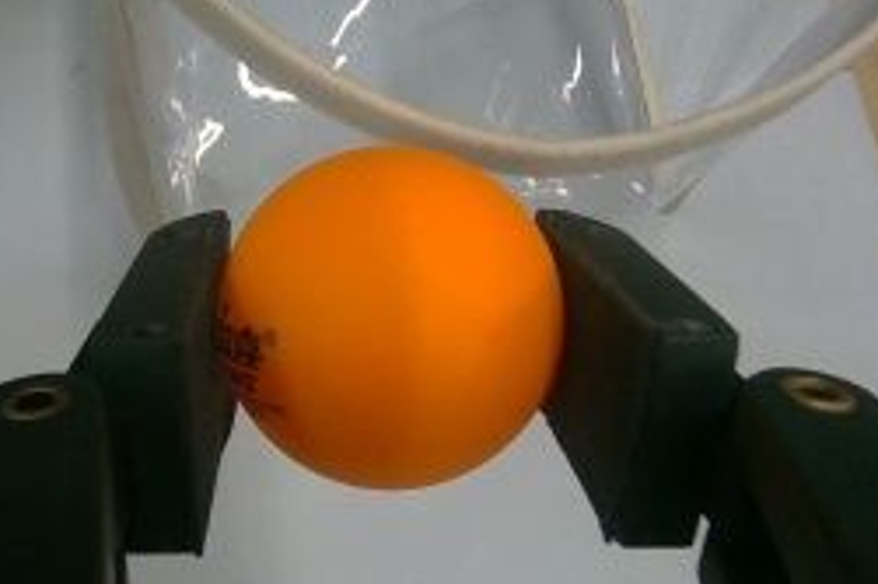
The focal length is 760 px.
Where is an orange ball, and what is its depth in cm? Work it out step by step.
Pixel: (390, 312)
Opposite edges: (222, 318), (564, 318)
Span in pixels = 564 - 222 = 342 px
True span ≈ 4.2 cm
Distance from the camera = focal length × true span / span in pixels = 760 × 4.2 / 342 = 9.3 cm
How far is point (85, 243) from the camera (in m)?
0.337
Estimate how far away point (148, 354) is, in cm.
7.5
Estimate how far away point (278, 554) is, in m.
0.308
